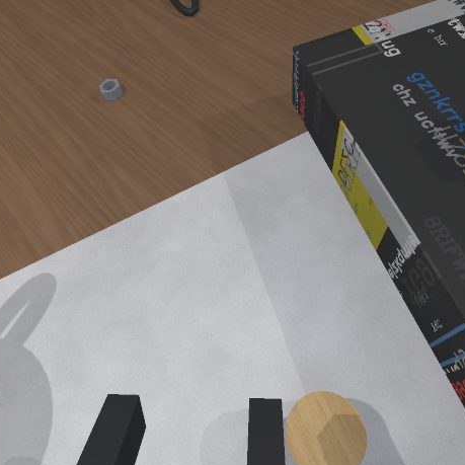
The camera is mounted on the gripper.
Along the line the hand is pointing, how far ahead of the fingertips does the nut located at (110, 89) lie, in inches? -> Approximately 8 inches.
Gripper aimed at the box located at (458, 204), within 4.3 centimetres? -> No
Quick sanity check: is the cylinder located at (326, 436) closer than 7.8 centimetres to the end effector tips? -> Yes
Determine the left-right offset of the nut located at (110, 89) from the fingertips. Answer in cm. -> It's 9 centimetres to the left.
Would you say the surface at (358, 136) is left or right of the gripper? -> Right, as far as I can tell.
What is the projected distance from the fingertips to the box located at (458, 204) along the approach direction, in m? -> Close to 0.07 metres.
